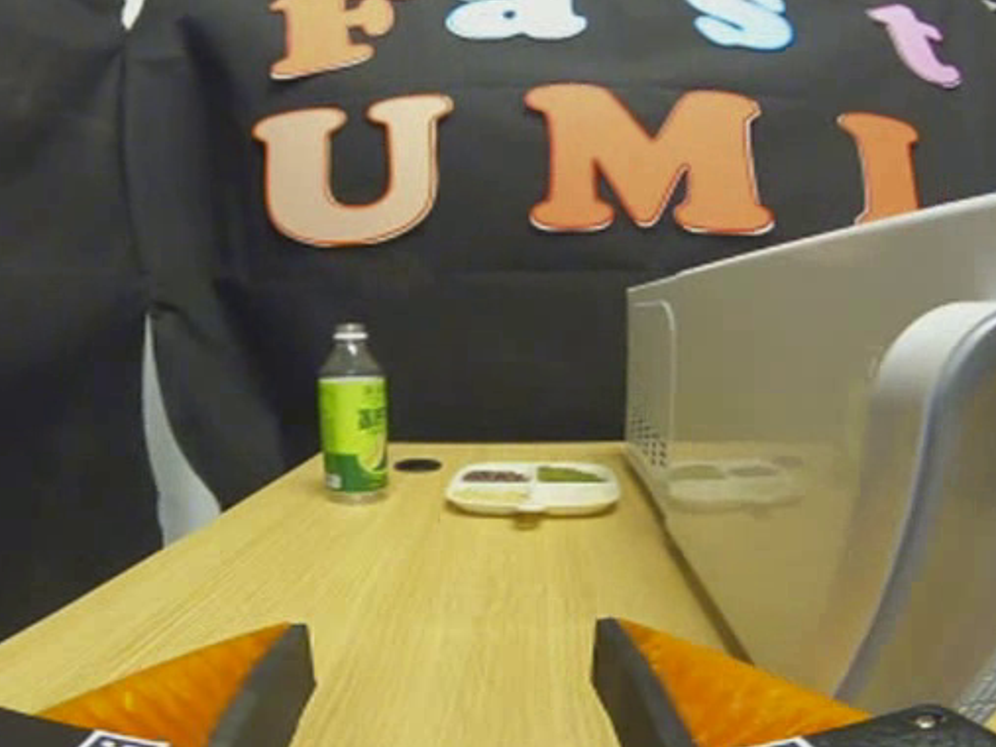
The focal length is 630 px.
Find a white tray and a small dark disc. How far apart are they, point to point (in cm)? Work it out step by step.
White tray: at (533, 488), depth ≈ 58.7 cm
Small dark disc: at (417, 466), depth ≈ 75.4 cm
Offset across the image ≈ 11.7 cm
Depth offset = 75.4 − 58.7 = 16.7 cm
Straight-line distance = √(offset across the image² + depth offset²) = √(11.7² + 16.7²) = 20.4 cm
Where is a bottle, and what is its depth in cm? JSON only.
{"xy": [352, 411], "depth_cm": 58.8}
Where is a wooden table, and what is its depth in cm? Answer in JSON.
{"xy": [441, 692], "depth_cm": 26.7}
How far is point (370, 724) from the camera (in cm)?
24.0
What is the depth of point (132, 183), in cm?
99.5
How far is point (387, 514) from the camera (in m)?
0.568
